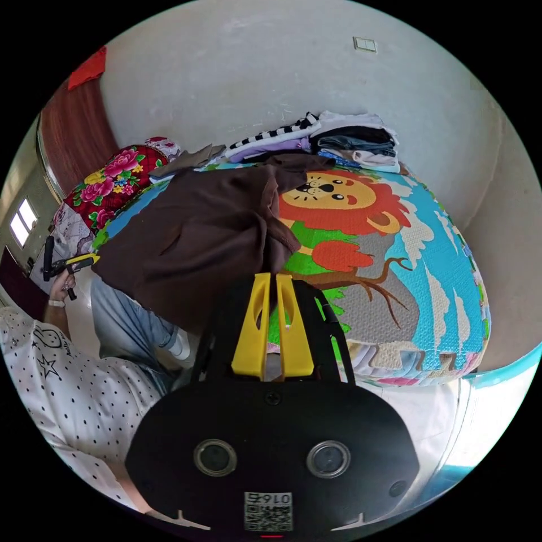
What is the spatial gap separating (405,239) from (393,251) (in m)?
0.054

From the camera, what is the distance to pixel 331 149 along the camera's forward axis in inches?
17.64

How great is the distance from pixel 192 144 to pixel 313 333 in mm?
1299

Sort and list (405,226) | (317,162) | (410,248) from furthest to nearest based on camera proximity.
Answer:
(317,162)
(405,226)
(410,248)

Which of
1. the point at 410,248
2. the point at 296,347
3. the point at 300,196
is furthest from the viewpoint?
the point at 300,196

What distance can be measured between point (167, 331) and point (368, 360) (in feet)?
2.575

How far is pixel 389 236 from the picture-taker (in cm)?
24.0

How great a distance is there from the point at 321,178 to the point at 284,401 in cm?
51.1

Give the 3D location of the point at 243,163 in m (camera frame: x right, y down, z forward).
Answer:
(-0.129, -0.487, 0.587)

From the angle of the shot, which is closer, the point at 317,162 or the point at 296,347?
the point at 296,347

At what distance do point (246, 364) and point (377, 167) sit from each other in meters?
0.695

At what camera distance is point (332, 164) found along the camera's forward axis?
0.463m

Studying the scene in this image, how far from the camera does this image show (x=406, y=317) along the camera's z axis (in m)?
0.161

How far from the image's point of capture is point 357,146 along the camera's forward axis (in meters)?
0.385

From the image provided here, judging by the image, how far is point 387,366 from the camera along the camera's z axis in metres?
0.137

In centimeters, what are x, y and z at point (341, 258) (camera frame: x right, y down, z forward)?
(10.5, -2.5, 22.6)

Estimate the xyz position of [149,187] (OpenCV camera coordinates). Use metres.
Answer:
(-0.697, -0.493, 0.651)

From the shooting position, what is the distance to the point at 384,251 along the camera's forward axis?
224 millimetres

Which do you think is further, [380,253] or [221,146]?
[221,146]

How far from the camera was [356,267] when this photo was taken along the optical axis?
0.214m

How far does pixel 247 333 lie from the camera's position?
0.240ft

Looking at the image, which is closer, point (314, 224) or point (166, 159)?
point (314, 224)

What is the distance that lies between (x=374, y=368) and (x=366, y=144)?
2.059 feet
